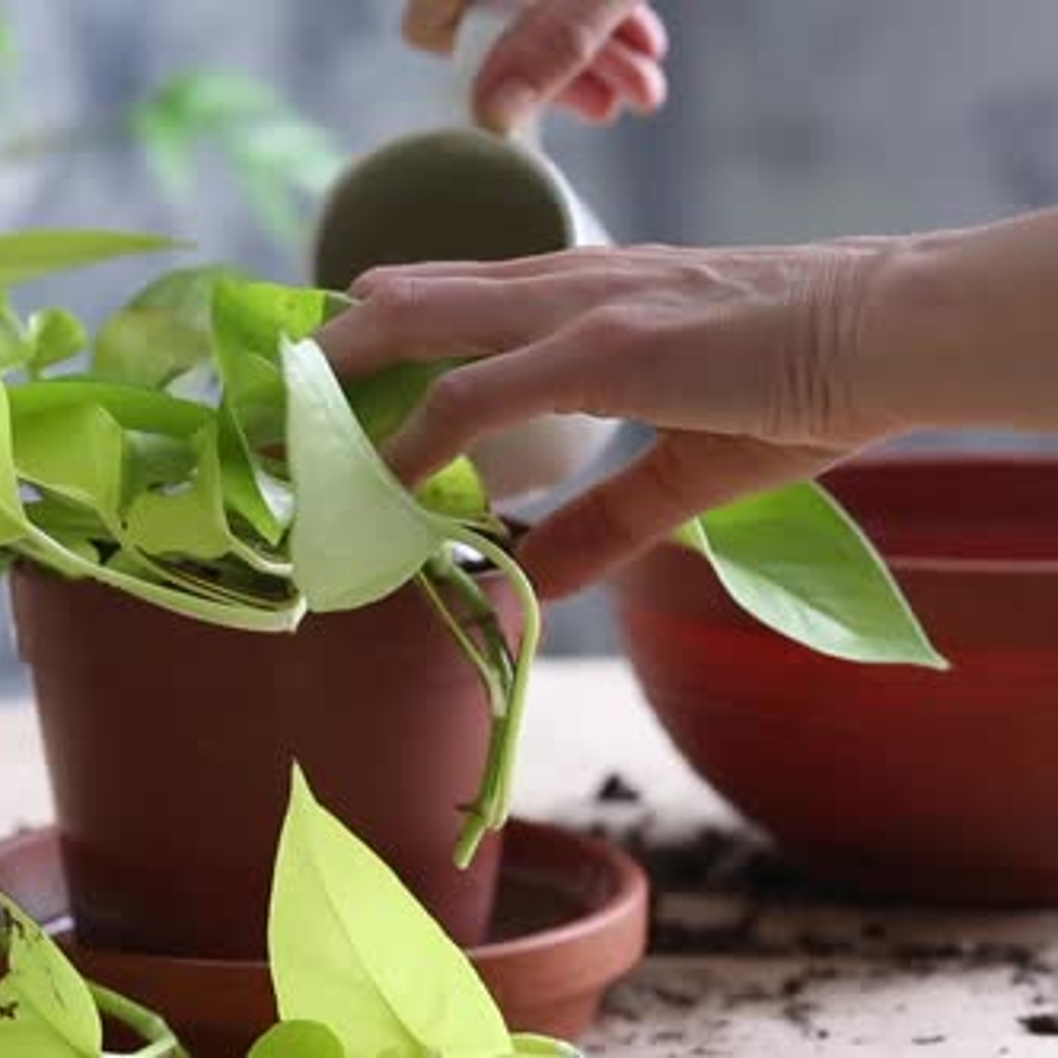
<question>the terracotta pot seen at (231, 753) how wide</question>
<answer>12 cm</answer>
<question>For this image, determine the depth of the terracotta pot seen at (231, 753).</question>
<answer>111 cm</answer>
